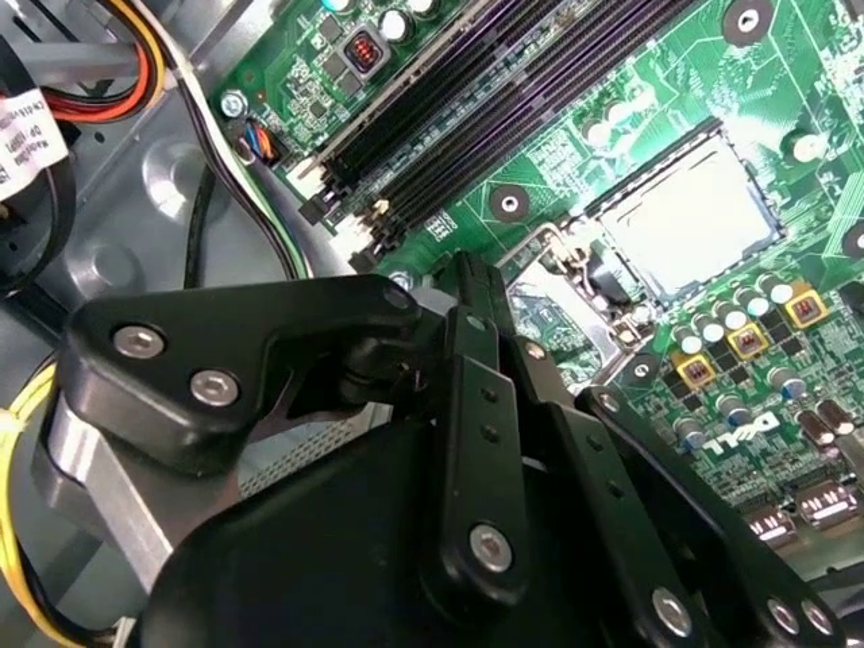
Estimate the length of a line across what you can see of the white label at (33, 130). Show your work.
Real size ~ 1.6 cm
Edge pixels: (33, 89), (33, 180)
Size in the image = 180 - 89 = 91 px
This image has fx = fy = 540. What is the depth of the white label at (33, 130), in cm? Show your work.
Distance = focal length * real size / size in the image = 540 * 1.6 / 91 = 9.5 cm
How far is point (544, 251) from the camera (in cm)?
16.2
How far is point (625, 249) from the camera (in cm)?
16.1
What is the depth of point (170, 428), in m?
0.068
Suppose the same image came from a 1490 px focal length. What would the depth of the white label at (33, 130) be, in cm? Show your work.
Distance = focal length * real size / size in the image = 1490 * 1.6 / 91 = 26.2 cm
